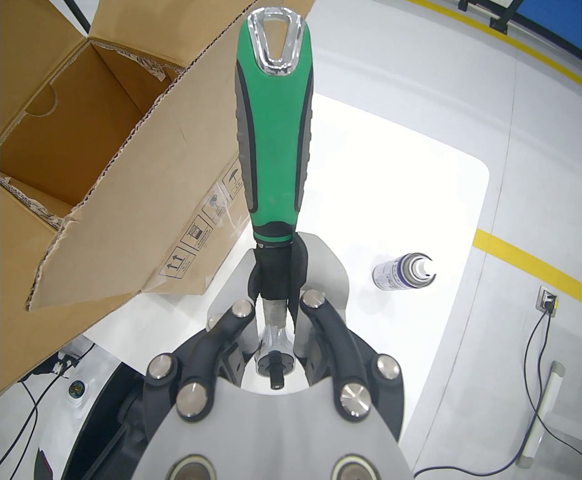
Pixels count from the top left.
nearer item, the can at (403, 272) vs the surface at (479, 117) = can at (403, 272)
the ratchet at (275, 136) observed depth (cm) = 8.0
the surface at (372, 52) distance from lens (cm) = 127.9
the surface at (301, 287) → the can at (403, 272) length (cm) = 22.0
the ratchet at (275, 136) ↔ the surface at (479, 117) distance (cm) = 168.1
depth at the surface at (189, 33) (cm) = 24.1
